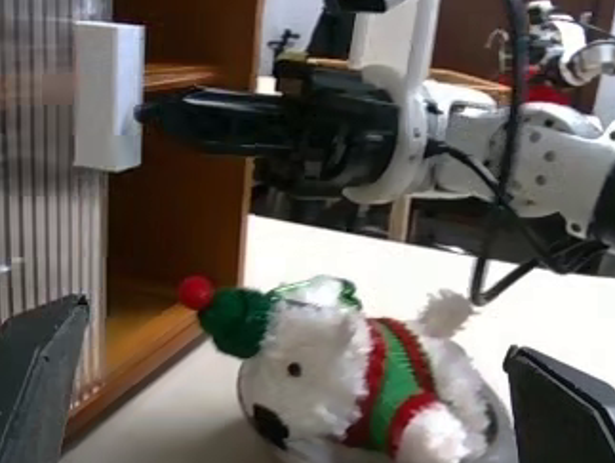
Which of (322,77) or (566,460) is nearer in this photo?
(566,460)

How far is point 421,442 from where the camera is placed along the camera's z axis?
29.8 centimetres

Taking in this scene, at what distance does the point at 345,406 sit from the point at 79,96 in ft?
0.54

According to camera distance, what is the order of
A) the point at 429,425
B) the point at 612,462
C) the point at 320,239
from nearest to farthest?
the point at 612,462 → the point at 429,425 → the point at 320,239

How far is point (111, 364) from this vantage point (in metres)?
0.38

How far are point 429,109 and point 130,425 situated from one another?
0.21 m

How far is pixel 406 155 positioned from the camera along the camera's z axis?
0.36m

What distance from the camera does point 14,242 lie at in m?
0.27

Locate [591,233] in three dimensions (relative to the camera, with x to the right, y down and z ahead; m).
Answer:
(0.135, 0.001, 0.370)

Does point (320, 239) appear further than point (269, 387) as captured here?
Yes

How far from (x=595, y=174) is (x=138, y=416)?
9.91 inches

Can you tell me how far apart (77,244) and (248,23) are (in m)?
0.19

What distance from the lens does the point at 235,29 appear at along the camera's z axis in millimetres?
434

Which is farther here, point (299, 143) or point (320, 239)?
point (320, 239)

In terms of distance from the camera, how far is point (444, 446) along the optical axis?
297 mm

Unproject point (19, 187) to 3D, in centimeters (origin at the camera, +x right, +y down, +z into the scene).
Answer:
(-10.4, -1.6, 26.8)

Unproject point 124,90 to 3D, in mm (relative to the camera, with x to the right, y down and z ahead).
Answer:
(-72, -56, 298)

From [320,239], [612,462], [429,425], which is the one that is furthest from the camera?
[320,239]

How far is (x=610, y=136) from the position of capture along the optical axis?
0.36 m

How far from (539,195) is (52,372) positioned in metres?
0.32

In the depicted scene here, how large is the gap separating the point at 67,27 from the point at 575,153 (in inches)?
9.09

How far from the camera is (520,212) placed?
14.89 inches

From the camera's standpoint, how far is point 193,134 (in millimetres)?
313
